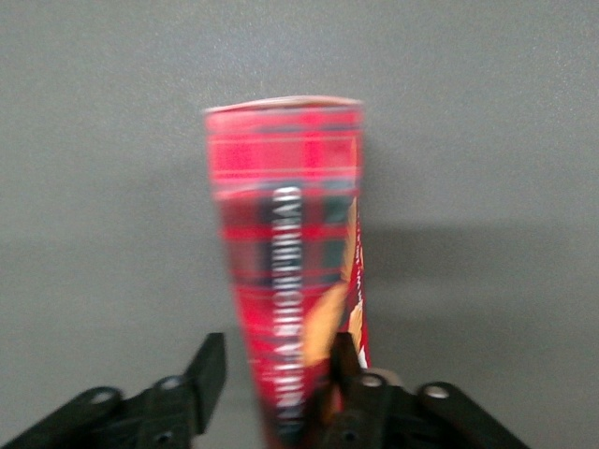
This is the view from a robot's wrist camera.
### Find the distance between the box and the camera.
12.3 centimetres

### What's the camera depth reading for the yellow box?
I'd need a view that shows the yellow box, and this one doesn't.

